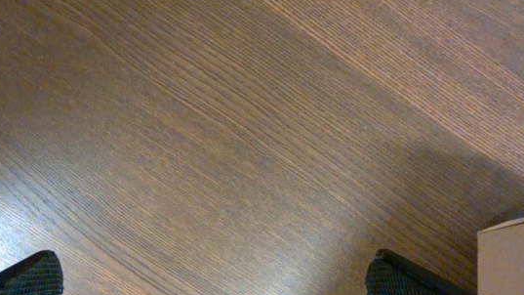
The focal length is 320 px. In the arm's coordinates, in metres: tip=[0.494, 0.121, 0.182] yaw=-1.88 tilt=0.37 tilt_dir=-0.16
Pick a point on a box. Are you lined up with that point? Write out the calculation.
Box: at (504, 240)
Going straight down, the gripper lands at: (232, 170)
Offset right in the image ≈ 0.209 m
Offset up in the image ≈ -0.046 m
Image right, in the arm's axes = (cos(yaw), sin(yaw)) = (cos(-1.88), sin(-1.88)) = (-0.304, -0.953)
Image up, in the arm's axes = (-sin(yaw), cos(yaw)) = (0.953, -0.304)
Move = offset right × image right + offset up × image up = 0.209 × (-0.304, -0.953) + (-0.046) × (0.953, -0.304) = (-0.107, -0.185) m
Goal = tip + move = (0.494, 0.121) + (-0.107, -0.185) = (0.387, -0.064) m
Distance to move = √((-0.107)² + (-0.185)²) = 0.214 m
Lined up (within 0.02 m)? 0.214 ≥ 0.02, so no
